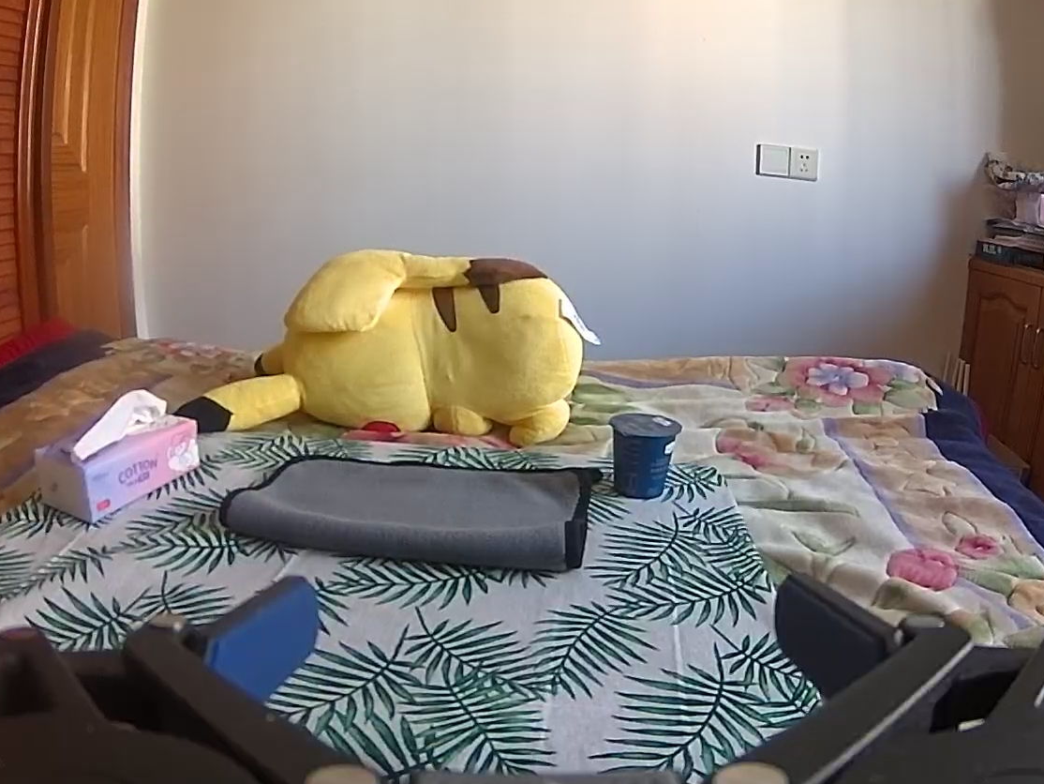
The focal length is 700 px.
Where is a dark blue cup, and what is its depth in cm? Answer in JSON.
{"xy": [642, 439], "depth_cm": 62.8}
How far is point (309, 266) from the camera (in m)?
1.88
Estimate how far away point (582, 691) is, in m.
0.38
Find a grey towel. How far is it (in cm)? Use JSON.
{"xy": [346, 506], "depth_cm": 56.6}
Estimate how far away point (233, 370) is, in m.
1.05
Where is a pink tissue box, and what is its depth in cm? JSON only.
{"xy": [96, 485], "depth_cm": 51.2}
